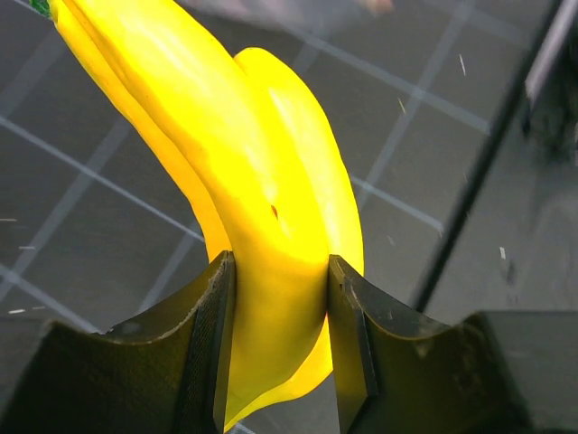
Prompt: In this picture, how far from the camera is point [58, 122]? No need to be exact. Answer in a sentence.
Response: Point [58, 122] has a depth from the camera of 32 centimeters.

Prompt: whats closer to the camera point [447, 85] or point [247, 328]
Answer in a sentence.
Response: Comparing point [447, 85] with point [247, 328], the nearer to the camera is point [247, 328].

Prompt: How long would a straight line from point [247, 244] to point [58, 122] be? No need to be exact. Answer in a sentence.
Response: distance from point [247, 244] to point [58, 122] is roughly 30 centimeters

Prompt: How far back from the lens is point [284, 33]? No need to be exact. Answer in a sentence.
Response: The distance between the camera and point [284, 33] comes out to 34 centimeters.

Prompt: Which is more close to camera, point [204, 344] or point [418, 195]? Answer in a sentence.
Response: Of point [204, 344] and point [418, 195], nearest the camera position is point [204, 344].

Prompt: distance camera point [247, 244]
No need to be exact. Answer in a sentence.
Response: Point [247, 244] has a depth from the camera of 12 centimeters.

